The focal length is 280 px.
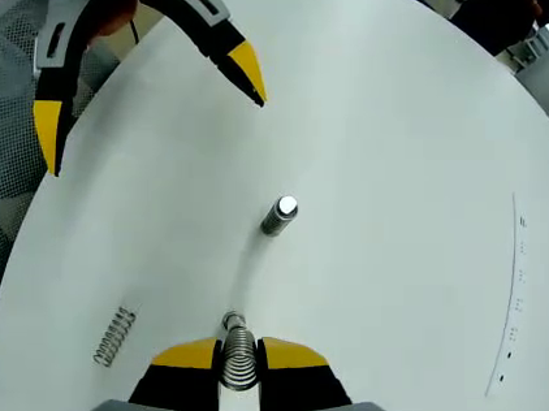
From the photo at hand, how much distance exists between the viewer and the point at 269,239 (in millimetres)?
222

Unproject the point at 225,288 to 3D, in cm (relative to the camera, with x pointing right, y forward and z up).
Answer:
(-3.7, 20.4, -6.4)

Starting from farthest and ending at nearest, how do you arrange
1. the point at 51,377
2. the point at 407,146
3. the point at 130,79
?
the point at 407,146, the point at 130,79, the point at 51,377

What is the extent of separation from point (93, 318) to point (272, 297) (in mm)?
150

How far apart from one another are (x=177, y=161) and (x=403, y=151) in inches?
9.28

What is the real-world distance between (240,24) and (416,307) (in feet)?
1.257

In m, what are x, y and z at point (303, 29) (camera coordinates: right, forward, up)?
(0.046, 0.315, 0.237)

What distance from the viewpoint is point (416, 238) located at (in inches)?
9.81

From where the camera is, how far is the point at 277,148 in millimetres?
248

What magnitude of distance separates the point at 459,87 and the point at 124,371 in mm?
578

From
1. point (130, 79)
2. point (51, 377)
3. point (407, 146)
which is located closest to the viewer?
point (51, 377)

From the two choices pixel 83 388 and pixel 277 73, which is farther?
pixel 277 73

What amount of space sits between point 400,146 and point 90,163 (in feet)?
1.044

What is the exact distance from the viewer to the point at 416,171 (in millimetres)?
274

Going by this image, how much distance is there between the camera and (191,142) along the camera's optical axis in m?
0.234

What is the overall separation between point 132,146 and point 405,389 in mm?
351

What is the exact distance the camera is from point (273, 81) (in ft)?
0.897

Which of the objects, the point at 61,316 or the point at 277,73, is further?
the point at 277,73

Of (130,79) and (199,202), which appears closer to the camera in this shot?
(199,202)

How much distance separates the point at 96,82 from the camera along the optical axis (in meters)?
0.253

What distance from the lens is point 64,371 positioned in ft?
0.495

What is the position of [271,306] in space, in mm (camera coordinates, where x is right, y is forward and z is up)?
(-1, 206, -79)

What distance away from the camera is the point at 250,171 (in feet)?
0.776
